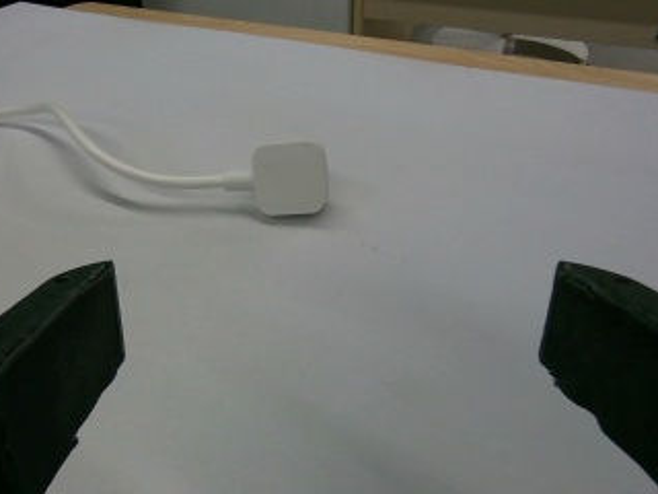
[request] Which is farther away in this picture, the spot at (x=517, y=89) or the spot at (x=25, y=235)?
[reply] the spot at (x=517, y=89)
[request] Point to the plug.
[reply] (x=290, y=178)
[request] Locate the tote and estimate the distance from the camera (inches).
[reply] I can't spot any tote.
